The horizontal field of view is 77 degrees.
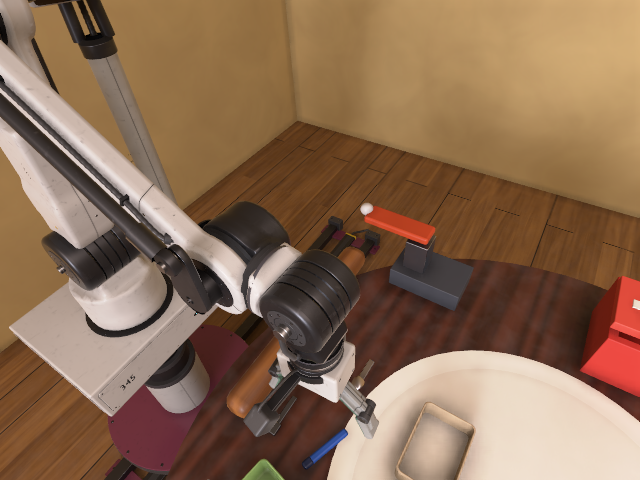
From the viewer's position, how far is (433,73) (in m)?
2.175

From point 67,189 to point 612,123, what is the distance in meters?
2.200

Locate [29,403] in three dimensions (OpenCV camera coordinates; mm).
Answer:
(-1115, 628, 1533)

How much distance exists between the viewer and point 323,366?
16.43 inches

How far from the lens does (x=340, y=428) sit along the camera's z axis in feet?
2.362

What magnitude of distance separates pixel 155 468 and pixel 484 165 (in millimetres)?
2173

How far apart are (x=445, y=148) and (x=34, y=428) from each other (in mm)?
2395

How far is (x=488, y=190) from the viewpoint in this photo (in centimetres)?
227.6

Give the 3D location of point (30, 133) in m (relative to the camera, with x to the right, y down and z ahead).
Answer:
(-0.240, -0.088, 0.332)

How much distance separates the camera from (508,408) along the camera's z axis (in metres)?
0.723

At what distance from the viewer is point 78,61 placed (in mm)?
1546

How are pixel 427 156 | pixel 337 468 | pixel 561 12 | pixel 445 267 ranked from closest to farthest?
1. pixel 337 468
2. pixel 445 267
3. pixel 561 12
4. pixel 427 156

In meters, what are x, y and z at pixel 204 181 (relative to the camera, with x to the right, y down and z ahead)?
(-0.683, -0.346, 2.360)

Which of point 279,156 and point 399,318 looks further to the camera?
point 279,156

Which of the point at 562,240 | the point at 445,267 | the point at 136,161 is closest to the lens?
the point at 136,161

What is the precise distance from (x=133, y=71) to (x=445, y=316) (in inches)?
65.59

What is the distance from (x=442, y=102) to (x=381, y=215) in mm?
1639

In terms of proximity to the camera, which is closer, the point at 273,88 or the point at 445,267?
the point at 445,267

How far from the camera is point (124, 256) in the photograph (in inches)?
30.39

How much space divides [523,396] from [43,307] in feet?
3.371

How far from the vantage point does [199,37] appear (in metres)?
1.973

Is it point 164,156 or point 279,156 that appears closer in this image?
point 164,156

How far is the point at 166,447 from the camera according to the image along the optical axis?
3.768ft
